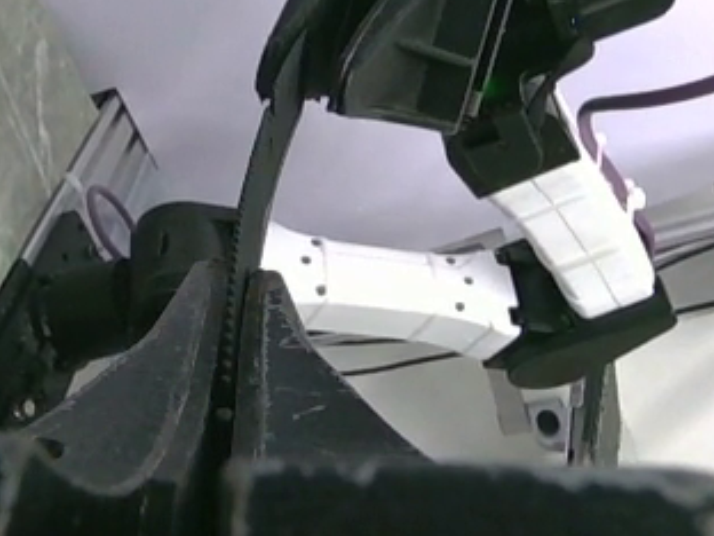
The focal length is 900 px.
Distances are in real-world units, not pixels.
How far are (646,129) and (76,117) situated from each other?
0.504 m

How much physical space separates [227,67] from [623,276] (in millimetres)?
406

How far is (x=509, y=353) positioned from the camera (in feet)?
2.057

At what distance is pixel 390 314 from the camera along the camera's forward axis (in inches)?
22.90

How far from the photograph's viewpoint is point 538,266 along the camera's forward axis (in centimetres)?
61.1

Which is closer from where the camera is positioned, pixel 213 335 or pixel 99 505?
pixel 99 505

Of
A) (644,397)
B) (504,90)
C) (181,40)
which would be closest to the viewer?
(504,90)

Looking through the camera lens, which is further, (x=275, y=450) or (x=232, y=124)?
(x=232, y=124)

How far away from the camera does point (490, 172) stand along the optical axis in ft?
1.440

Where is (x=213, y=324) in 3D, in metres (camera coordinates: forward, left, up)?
(0.114, 0.018, -0.007)

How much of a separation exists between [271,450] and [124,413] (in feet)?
0.058

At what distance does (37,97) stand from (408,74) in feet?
1.563

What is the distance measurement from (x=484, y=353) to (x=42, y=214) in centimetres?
32.8

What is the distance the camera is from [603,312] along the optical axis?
1.956 ft

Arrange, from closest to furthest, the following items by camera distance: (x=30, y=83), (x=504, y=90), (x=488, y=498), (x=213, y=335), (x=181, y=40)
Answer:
(x=488, y=498) → (x=213, y=335) → (x=504, y=90) → (x=30, y=83) → (x=181, y=40)

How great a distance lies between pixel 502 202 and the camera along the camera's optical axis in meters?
0.484

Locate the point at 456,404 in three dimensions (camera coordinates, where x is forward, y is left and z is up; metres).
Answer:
(1.025, -0.108, -0.149)

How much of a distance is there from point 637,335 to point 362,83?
1.353ft

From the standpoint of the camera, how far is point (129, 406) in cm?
8.7

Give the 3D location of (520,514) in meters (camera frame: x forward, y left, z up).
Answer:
(0.034, -0.006, -0.009)

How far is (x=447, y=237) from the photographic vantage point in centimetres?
91.2

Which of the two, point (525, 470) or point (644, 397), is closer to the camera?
point (525, 470)

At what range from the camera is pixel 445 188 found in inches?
34.59
